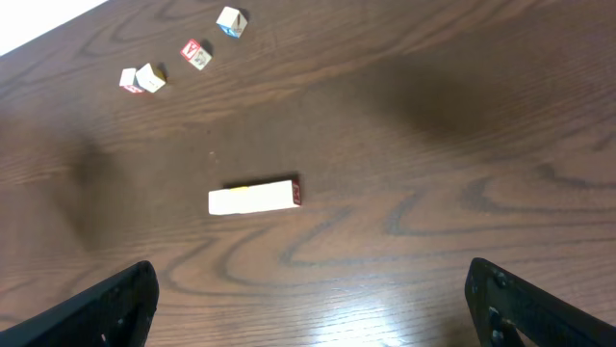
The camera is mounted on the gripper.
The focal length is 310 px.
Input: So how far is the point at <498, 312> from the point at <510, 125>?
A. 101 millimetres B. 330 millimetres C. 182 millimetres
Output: B.
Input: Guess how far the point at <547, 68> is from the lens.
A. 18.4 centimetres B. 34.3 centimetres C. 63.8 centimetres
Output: B.
